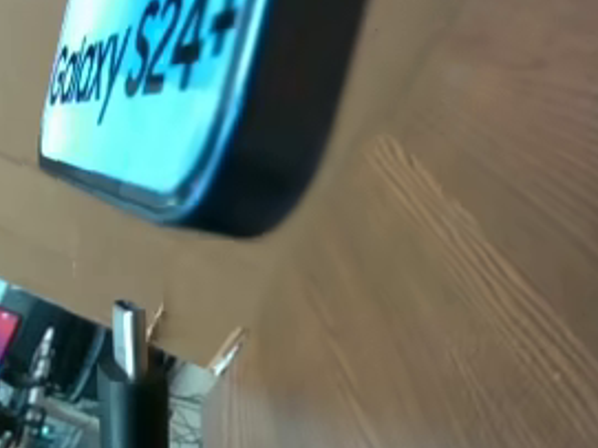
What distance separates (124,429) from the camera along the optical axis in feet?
0.26

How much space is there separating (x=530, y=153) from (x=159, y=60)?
0.53 metres

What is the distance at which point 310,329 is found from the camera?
2.443 ft

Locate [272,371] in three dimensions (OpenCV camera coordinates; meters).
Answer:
(-0.030, 0.159, 0.772)

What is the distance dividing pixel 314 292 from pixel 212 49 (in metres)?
0.73

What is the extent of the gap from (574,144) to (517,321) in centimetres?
12.5

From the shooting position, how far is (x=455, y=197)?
24.39 inches

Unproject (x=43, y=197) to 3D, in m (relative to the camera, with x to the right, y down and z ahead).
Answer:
(-0.311, -0.034, 0.839)

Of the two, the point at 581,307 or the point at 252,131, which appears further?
the point at 581,307

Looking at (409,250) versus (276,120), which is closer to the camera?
(276,120)

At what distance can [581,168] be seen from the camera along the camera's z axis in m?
0.50

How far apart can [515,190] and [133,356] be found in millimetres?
503

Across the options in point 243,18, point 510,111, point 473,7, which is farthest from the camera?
point 473,7

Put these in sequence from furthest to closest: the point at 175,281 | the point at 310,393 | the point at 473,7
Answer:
the point at 175,281
the point at 473,7
the point at 310,393

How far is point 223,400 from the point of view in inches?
33.68

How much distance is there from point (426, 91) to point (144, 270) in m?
0.39

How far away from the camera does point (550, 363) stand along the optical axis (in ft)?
1.46

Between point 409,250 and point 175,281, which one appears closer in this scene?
point 409,250

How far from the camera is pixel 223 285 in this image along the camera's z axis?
915 millimetres

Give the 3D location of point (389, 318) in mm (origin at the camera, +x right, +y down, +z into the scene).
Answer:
(72, 80, 621)

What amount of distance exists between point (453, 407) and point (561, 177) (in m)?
0.17

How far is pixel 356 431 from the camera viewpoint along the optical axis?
1.915 feet

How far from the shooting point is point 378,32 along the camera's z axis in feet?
2.56
